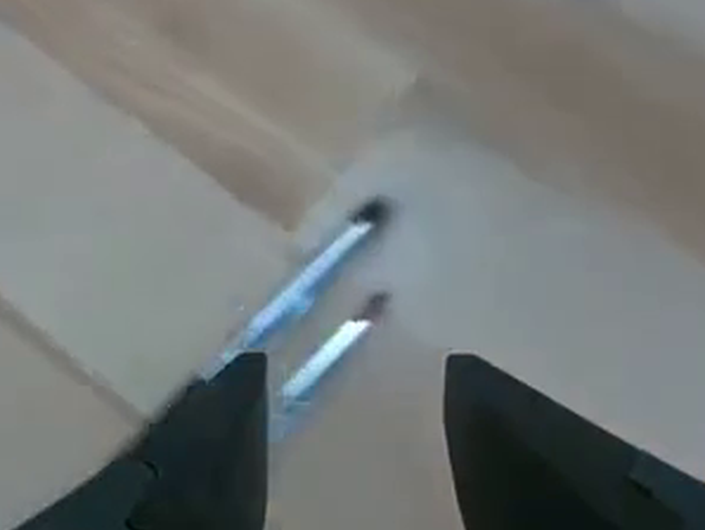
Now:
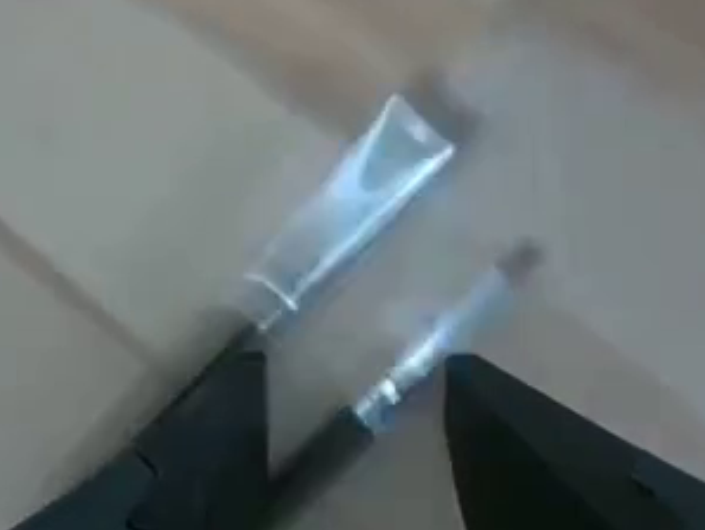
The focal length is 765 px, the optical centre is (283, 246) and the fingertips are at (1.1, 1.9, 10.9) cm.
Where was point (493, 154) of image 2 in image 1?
[403, 234]
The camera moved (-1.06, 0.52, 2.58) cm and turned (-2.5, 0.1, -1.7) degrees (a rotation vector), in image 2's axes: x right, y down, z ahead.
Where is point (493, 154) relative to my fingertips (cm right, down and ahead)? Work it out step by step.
In image 1: (403, 234)
Lens distortion: small
With the camera's turn undone = (403, 234) rotated by (2.5, -0.1, 1.7) degrees = (403, 204)
Shift in x = 403 − 493 = -90 px
Pixels from centre = 403 − 283 = 120 px
Depth = (focal length × move right − pixels from centre × move ahead) ÷ shift = (765 × (-1.06) − 120 × 2.58) ÷ (-90) = (-810.9 − 309.6) ÷ (-90) = -1120.5 ÷ (-90) = 12.4 cm
Right of the camera = (x − centre x) × depth ÷ focal length = (493 − 283) × 12.4 ÷ 765 = 3.4 cm
Down from the camera = (y − centre y) × depth ÷ focal length = (154 − 246) × 12.4 ÷ 765 = -1.5 cm
From the fingertips = (right, down, depth) − fingertips = (3.4, -1.5, 12.4) − (1.1, 1.9, 10.9) = (2.3, -3.4, 1.5) cm
Would the fingertips close on that exact spot? no
